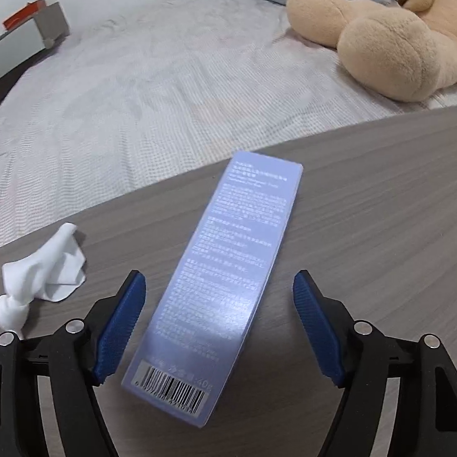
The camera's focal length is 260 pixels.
If you read the photo like a line of Hebrew text, does the knotted white tissue come after or before the middle?
after
Cutting the print down the middle and keeping only the right piece, would you still have most of the knotted white tissue?
no
